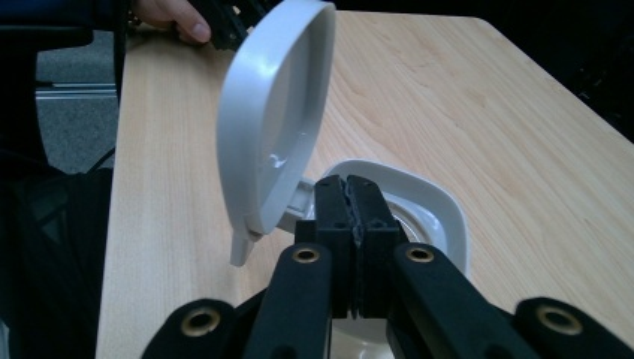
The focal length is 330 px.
- Quick one: depth of point (542, 29)? Give it in cm. Round it.
- Its depth is about 133 cm.
- Depth ordering question: point (504, 201) in front of point (402, 23) relative to the camera? Answer yes or no.
- Yes.
- What's the distance from my viewpoint to point (168, 226)? Give it in cm. Round it.
- Roughly 23 cm from the viewpoint.
- Point (580, 77) — depth? Give it in cm. Round it.
- 138 cm, roughly.
- Where along the depth axis is point (515, 274), counting from the camera? Give it in cm. Round it.
- 26 cm from the camera.
- i need the depth for point (453, 83)
Give it in cm. Round it.
- Roughly 43 cm from the viewpoint.
- What is the direct line distance between point (580, 77) and point (515, 274)? Give it in cm. Round it.
- I get 158 cm.
- How far from point (504, 201) is point (542, 29)? Give it in cm. Round it.
- ~143 cm
